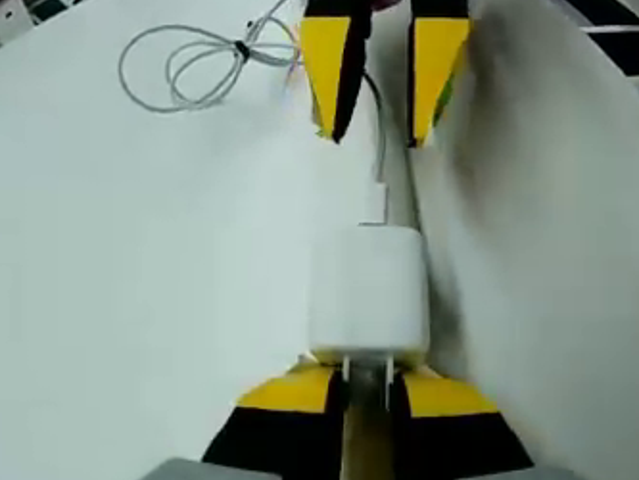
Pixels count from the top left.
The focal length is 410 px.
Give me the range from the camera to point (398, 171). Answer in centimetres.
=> approximately 18.5 cm
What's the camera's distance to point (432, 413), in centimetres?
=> approximately 8.6 cm
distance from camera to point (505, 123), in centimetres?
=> approximately 18.5 cm
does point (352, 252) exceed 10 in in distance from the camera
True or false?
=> false
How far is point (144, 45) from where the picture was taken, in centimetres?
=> approximately 36.2 cm
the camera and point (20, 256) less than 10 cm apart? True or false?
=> false
